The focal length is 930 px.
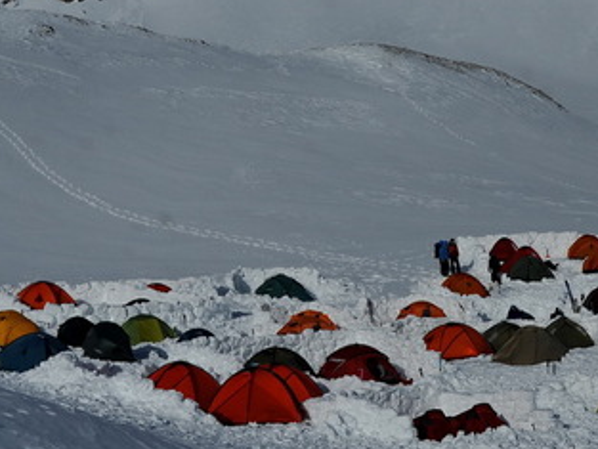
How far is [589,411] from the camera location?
15355mm

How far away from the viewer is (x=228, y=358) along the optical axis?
1881cm

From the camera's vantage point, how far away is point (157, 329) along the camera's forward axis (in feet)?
75.4

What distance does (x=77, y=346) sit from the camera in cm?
2134

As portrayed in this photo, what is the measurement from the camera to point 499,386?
59.7ft

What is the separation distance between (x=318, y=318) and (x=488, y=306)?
5683 millimetres

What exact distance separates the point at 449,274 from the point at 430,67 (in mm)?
48117

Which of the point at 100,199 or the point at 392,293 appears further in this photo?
the point at 100,199

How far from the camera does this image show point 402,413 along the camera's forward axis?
15.5 metres

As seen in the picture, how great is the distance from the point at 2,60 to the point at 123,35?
13201 millimetres

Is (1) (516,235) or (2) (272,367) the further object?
(1) (516,235)

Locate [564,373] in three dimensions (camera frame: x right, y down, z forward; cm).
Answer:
(560, 315, 1925)

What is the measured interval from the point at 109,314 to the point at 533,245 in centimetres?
1632

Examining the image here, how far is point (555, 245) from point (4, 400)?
27110 millimetres

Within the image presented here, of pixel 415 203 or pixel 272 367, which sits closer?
pixel 272 367

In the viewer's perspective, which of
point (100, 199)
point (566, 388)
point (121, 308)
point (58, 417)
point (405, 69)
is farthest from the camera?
point (405, 69)

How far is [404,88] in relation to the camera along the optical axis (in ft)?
226

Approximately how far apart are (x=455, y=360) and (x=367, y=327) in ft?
9.64

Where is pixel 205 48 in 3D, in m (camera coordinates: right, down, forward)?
(-6.91, -13.20, 69.90)

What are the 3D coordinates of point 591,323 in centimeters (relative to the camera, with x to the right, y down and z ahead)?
(696, 238, 2161)

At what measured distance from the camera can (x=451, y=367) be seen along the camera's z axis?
791 inches

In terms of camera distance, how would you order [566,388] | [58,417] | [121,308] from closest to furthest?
1. [58,417]
2. [566,388]
3. [121,308]

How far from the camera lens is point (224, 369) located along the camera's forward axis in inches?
733
